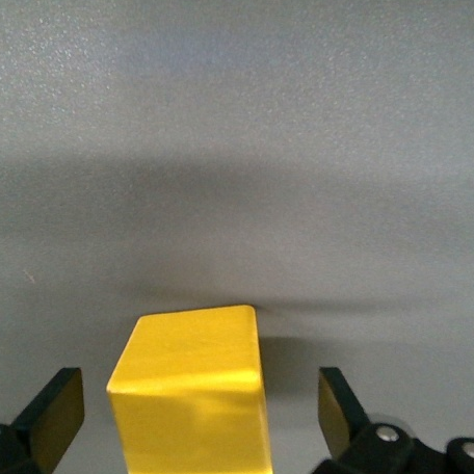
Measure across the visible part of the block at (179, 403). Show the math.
True size ≈ 4.7 cm
Opposite edges: (113, 410), (263, 395)
Apparent size = √((263 - 113)² + (410 - 395)²) = 151 px
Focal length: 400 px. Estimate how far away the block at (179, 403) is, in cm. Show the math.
Distance = focal length × true size / apparent size = 400 × 4.7 / 151 = 12.5 cm
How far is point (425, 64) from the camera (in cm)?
14.2
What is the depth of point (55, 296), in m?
0.171
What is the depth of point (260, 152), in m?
0.152
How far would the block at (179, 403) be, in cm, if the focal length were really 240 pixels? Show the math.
Distance = focal length × true size / apparent size = 240 × 4.7 / 151 = 7.5 cm
